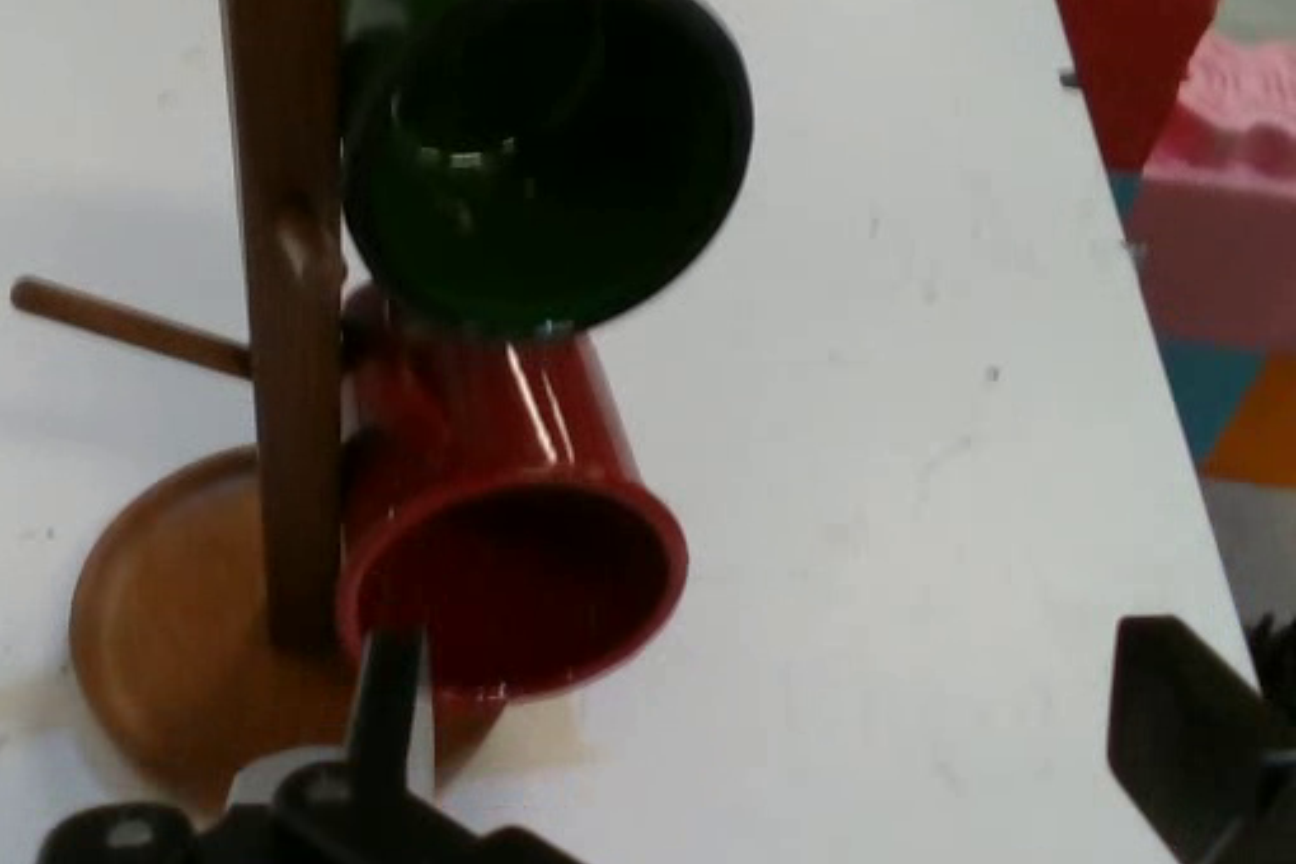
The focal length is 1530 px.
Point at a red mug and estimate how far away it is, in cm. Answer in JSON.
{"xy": [501, 527], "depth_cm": 50.1}
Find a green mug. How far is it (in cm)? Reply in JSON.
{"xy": [547, 110], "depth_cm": 40.8}
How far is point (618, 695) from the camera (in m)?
0.506
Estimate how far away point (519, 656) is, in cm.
46.3
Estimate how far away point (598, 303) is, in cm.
35.4
